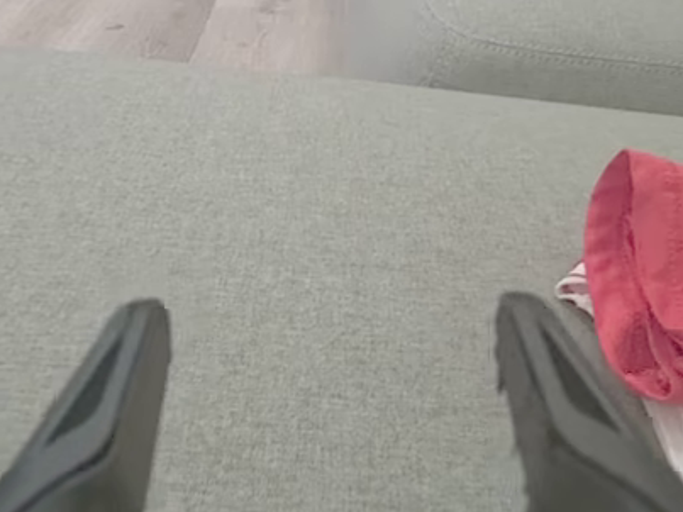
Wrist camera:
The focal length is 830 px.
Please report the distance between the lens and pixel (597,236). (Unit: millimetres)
Approximately 281 millimetres
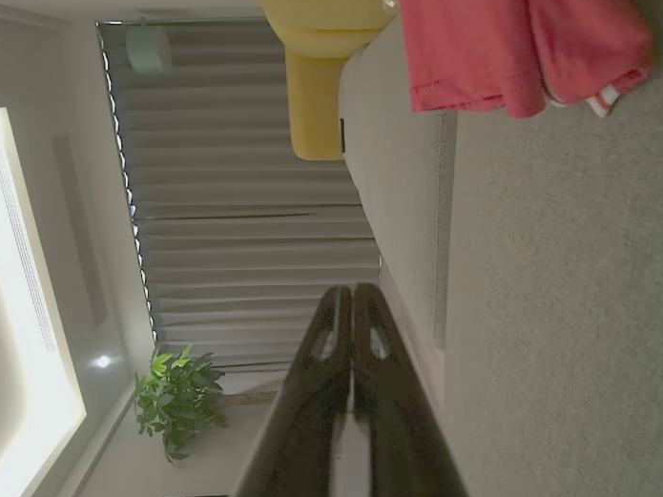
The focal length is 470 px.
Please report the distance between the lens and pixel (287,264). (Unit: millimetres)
Approximately 4161 millimetres
